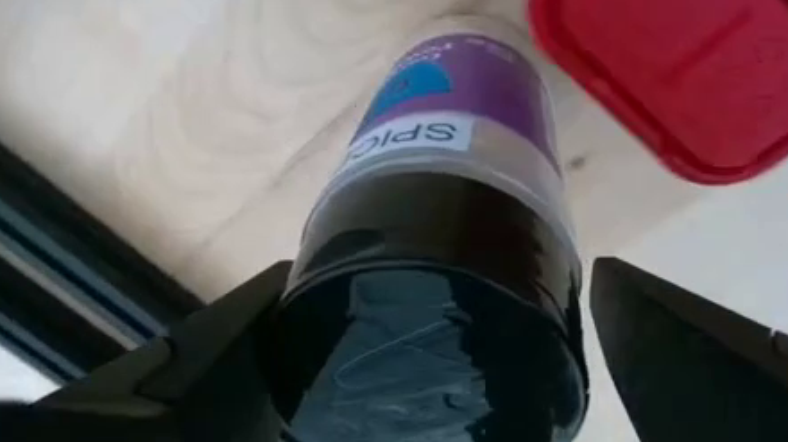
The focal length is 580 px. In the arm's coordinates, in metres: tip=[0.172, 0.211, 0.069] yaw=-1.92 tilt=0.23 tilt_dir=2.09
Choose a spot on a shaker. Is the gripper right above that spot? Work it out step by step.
Shaker: pixel (437, 156)
Spot straight below the gripper: (443, 278)
Error right in the picture ≈ -0.001 m
Error up in the picture ≈ 0.030 m
Picture right, in the arm's axes = (cos(yaw), sin(yaw)) = (cos(-1.92), sin(-1.92)) = (-0.342, -0.940)
Picture up, in the arm's axes = (-sin(yaw), cos(yaw)) = (0.940, -0.342)
Move = error right × picture right + error up × picture up = -0.001 × (-0.342, -0.940) + 0.030 × (0.940, -0.342) = (0.029, -0.009) m
Target = tip + move = (0.172, 0.211) + (0.029, -0.009) = (0.201, 0.202) m
Length of the move = √(0.029² + (-0.009)²) = 0.030 m
Lined up (within 0.02 m)? 0.030 ≥ 0.02, so no
